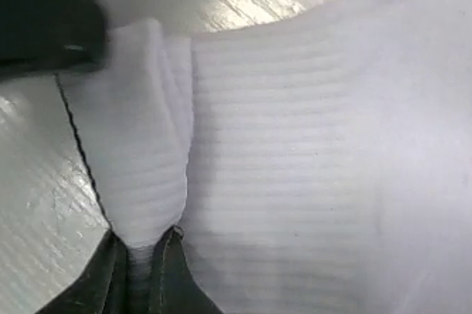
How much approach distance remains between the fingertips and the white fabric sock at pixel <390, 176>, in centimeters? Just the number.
0.6
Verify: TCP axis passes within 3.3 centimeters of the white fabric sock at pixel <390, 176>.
No.
